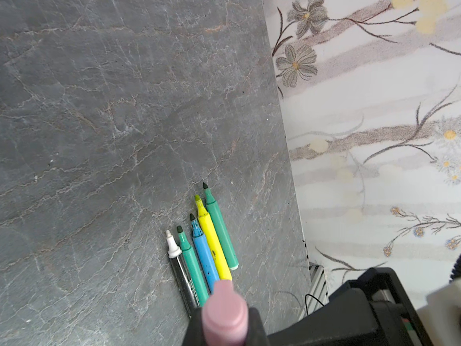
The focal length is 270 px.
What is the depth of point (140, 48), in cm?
28.9
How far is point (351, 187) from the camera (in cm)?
67.8
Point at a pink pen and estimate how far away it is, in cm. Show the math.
Position in the image: (225, 310)
Opposite edges: (206, 344), (245, 344)
Size in pixels = 245 − 206 = 39 px
True size ≈ 1.0 cm
Depth = focal length × true size / size in pixels = 270 × 1.0 / 39 = 6.9 cm
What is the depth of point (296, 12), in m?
0.67
